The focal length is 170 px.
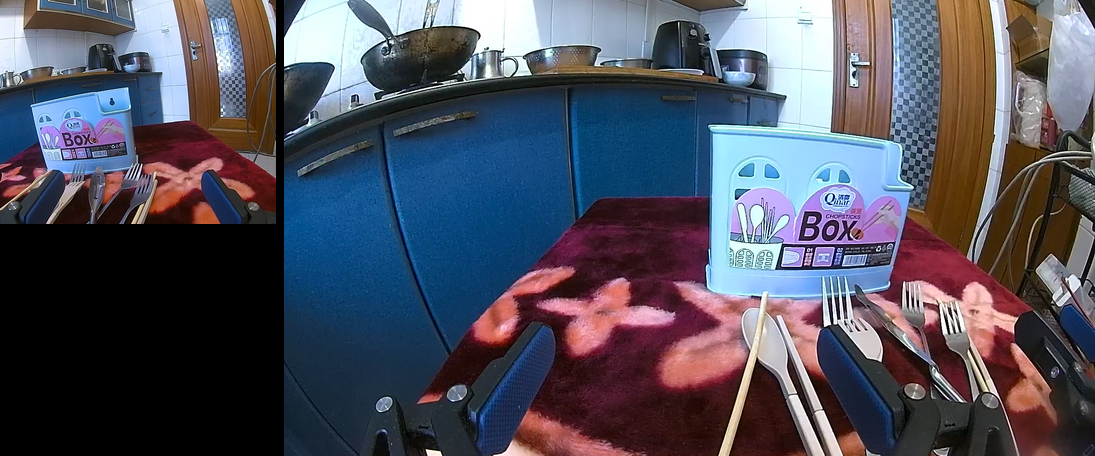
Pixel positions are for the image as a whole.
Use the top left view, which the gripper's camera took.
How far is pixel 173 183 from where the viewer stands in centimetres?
21.2

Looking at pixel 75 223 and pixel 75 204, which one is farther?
pixel 75 204

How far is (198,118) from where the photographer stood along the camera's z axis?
153.2cm

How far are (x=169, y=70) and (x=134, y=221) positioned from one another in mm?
1590

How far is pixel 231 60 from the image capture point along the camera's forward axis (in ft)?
4.096

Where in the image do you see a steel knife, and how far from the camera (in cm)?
[95, 195], 18.5 cm

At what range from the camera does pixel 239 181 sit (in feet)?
0.576

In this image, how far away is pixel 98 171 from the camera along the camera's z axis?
0.252m

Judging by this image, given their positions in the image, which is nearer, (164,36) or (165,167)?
(165,167)

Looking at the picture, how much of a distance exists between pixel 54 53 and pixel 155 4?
114.4cm

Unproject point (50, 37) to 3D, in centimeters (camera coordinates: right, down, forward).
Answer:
(-74.8, -66.1, 118.4)

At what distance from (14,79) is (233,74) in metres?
1.726

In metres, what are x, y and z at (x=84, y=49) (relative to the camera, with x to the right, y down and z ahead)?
(-0.523, -0.634, 1.506)

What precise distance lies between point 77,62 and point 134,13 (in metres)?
0.873

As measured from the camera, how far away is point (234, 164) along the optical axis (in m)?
0.236

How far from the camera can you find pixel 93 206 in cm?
16.0

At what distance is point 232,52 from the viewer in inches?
48.41

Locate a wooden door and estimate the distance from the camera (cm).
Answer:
(221, 50), 128.1 cm

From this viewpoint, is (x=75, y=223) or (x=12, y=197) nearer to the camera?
(x=75, y=223)
